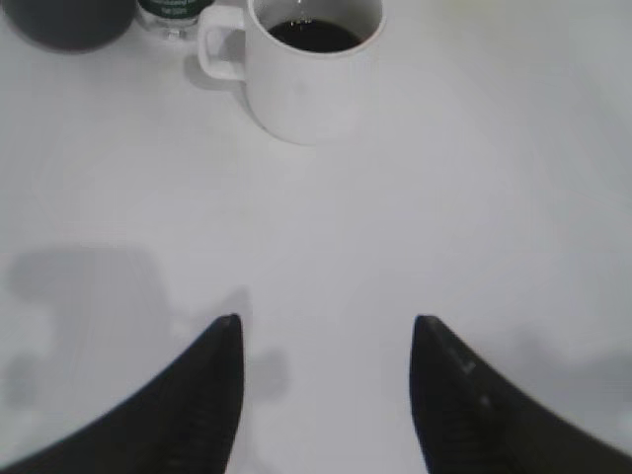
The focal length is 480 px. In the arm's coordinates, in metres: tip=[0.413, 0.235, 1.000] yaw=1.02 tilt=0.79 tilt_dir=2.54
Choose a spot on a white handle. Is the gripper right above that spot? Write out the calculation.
White handle: at (218, 17)
Spot straight below the gripper: (304, 397)
Gap right in the picture: about -0.057 m
Gap up in the picture: about 0.208 m
Picture right, in the arm's axes = (cos(yaw), sin(yaw)) = (cos(1.02), sin(1.02)) = (0.523, 0.852)
Picture up, in the arm's axes = (-sin(yaw), cos(yaw)) = (-0.852, 0.523)
Move = gap right * picture right + gap up * picture up = -0.057 * (0.523, 0.852) + 0.208 * (-0.852, 0.523) = (-0.207, 0.060) m
Target = tip + move = (0.413, 0.235) + (-0.207, 0.060) = (0.206, 0.295) m
Distance to move = sqrt((-0.207)^2 + 0.060^2) = 0.216 m
Lined up (within 0.02 m)? 0.216 >= 0.02, so no
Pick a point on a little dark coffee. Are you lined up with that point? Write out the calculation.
Little dark coffee: at (308, 35)
Spot straight below the gripper: (304, 397)
Gap right in the picture: about -0.002 m
Gap up in the picture: about 0.235 m
Picture right, in the arm's axes = (cos(yaw), sin(yaw)) = (cos(1.02), sin(1.02)) = (0.523, 0.852)
Picture up, in the arm's axes = (-sin(yaw), cos(yaw)) = (-0.852, 0.523)
Move = gap right * picture right + gap up * picture up = -0.002 * (0.523, 0.852) + 0.235 * (-0.852, 0.523) = (-0.201, 0.121) m
Target = tip + move = (0.413, 0.235) + (-0.201, 0.121) = (0.212, 0.356) m
Distance to move = sqrt((-0.201)^2 + 0.121^2) = 0.235 m
Lined up (within 0.02 m)? 0.235 >= 0.02, so no
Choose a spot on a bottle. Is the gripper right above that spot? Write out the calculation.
Bottle: at (172, 19)
Spot straight below the gripper: (304, 397)
Gap right in the picture: about -0.099 m
Gap up in the picture: about 0.251 m
Picture right, in the arm's axes = (cos(yaw), sin(yaw)) = (cos(1.02), sin(1.02)) = (0.523, 0.852)
Picture up, in the arm's axes = (-sin(yaw), cos(yaw)) = (-0.852, 0.523)
Move = gap right * picture right + gap up * picture up = -0.099 * (0.523, 0.852) + 0.251 * (-0.852, 0.523) = (-0.266, 0.047) m
Target = tip + move = (0.413, 0.235) + (-0.266, 0.047) = (0.147, 0.282) m
Distance to move = sqrt((-0.266)^2 + 0.047^2) = 0.270 m
Lined up (within 0.02 m)? 0.270 >= 0.02, so no
